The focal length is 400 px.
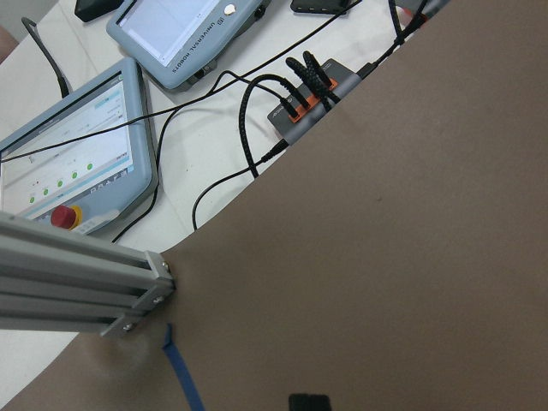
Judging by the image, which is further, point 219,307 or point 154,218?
point 154,218

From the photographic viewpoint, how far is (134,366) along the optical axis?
305mm

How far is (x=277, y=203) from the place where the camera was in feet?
0.968

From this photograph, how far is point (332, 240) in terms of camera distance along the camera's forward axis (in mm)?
269

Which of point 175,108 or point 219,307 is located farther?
point 175,108

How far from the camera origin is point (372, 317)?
0.243 m

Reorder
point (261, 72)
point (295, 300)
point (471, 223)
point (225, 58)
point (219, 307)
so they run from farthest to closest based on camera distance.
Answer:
1. point (225, 58)
2. point (261, 72)
3. point (219, 307)
4. point (295, 300)
5. point (471, 223)

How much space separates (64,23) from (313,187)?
680 millimetres

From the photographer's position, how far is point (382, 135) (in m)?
0.276

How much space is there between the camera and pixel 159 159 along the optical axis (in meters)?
0.509

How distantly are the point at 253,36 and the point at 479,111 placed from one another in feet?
1.096

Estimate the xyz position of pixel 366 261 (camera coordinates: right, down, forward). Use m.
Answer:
(0.058, 0.037, 0.255)

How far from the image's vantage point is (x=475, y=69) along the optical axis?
0.262 metres

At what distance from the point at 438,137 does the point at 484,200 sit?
0.051m

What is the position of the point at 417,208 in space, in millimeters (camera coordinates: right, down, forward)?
(90, 3, 251)

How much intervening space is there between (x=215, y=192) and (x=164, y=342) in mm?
199

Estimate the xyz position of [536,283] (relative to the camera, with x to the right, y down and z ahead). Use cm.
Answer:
(14.1, 4.3, 21.2)

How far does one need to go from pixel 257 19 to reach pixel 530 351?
0.460 metres

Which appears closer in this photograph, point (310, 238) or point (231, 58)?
point (310, 238)

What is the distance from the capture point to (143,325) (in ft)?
1.014

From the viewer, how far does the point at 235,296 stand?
28.7cm

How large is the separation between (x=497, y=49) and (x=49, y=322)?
0.340 m

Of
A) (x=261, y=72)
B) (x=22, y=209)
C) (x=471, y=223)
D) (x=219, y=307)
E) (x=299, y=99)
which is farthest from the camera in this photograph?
(x=22, y=209)
